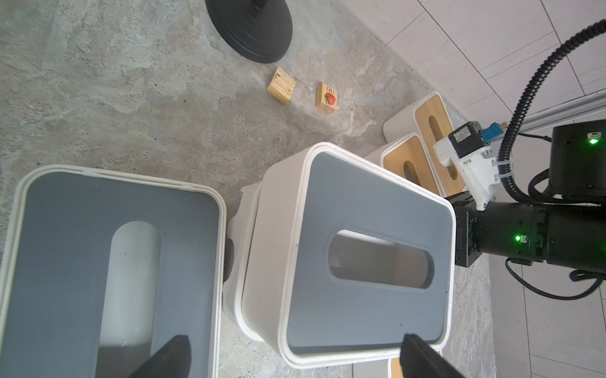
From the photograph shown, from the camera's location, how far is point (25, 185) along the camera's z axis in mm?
139

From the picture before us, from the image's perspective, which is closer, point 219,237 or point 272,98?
point 219,237

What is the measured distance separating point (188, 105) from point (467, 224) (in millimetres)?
337

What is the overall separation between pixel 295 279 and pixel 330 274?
2.4 centimetres

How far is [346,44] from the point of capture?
16.67 inches

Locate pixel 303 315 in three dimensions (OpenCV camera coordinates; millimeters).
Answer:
(0, 66, 130)

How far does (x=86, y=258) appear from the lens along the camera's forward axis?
150mm

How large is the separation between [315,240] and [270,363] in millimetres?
194

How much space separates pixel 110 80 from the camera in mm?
222

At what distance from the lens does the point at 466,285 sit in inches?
20.60

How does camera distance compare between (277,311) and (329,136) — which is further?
(329,136)

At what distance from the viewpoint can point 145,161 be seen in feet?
0.74

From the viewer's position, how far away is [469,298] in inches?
20.64

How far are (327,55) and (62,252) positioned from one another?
38.7 centimetres

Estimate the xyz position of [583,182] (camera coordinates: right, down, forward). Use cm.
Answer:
(24.3, -0.5, 21.5)

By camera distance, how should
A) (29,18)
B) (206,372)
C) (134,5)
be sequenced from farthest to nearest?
(134,5) → (29,18) → (206,372)

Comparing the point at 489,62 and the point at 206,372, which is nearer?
the point at 206,372

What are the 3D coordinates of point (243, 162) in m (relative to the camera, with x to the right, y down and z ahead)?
(-0.069, -0.027, 0.279)

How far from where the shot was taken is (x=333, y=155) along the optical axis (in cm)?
15.5

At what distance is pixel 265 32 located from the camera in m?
0.32

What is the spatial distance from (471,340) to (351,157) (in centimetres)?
56.8

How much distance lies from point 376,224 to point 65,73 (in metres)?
0.28

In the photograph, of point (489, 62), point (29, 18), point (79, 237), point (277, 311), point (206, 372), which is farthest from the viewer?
point (489, 62)
